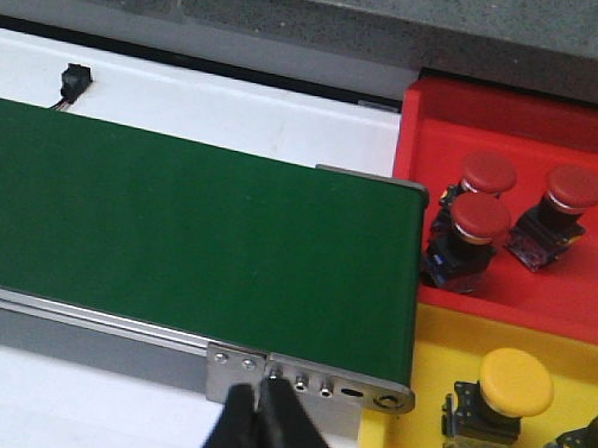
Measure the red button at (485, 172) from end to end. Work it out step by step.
Actual span ≈ 3.5 cm
Edge pixels: (463, 172), (515, 172)
Span in pixels = 515 − 463 = 52 px
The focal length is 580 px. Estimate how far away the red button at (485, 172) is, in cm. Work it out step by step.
Depth = focal length × actual span / span in pixels = 580 × 3.5 / 52 = 39.0 cm
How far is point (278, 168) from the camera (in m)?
0.396
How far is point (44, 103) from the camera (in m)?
0.533
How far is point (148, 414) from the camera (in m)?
0.360
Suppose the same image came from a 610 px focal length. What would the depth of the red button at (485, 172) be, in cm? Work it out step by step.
Depth = focal length × actual span / span in pixels = 610 × 3.5 / 52 = 41.1 cm
